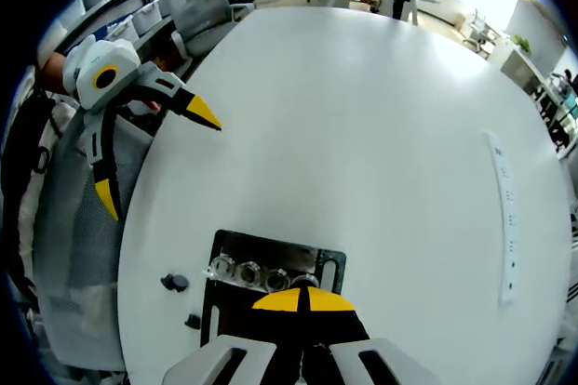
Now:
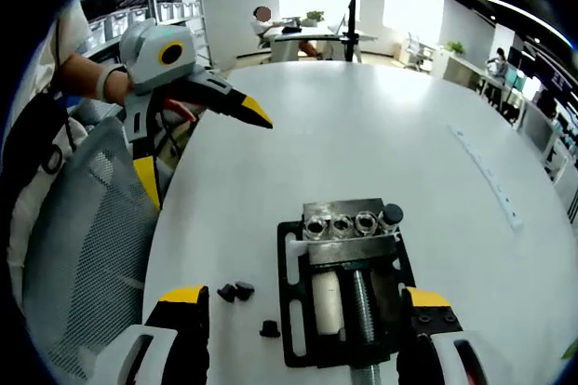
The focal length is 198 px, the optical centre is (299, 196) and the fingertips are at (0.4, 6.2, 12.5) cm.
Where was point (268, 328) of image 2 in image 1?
[192, 321]
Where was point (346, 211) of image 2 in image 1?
[263, 258]
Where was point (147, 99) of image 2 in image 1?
[100, 118]
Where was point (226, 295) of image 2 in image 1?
[168, 283]
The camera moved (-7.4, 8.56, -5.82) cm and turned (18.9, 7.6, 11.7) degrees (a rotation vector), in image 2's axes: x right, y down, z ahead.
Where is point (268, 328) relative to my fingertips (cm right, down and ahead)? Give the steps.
Match in image 1: (192, 321)
Lens distortion: too large to triangulate
Depth by eye ≈ 14.9 cm
Right of the camera ≈ -2.8 cm
Down from the camera ≈ 11.9 cm
From the fingertips = (right, down, depth) - fingertips = (-2.8, 11.9, 14.9) - (0.4, 6.2, 12.5) = (-3.2, 5.7, 2.4) cm
Between the fingers? no
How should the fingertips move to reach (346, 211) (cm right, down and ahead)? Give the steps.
Match in image 1: (263, 258)
Lens distortion: small
Without the rotation = (263, 258) rotated by (-18.9, -7.6, -11.7) degrees = (249, 356)
Shift in y = 356 - 211 = 145 px
Pixels from centre = 356 - 196 = 160 px
Depth = (focal length × move down - pixels from centre × move ahead) / shift = (198 × 8.56 - 160 × (-5.82)) / 145 = (1694.88 - (-931.2)) / 145 = 2626.08 / 145 = 18.1 cm
Right of the camera = (x - centre x) × depth / focal length = (346 - 299) × 18.1 / 198 = 4.3 cm
Down from the camera = (y - centre y) × depth / focal length = (211 - 196) × 18.1 / 198 = 1.4 cm
From the fingertips = (right, down, depth) - fingertips = (4.3, 1.4, 18.1) - (0.4, 6.2, 12.5) = (3.9, -4.8, 5.6) cm
Between the fingers? no
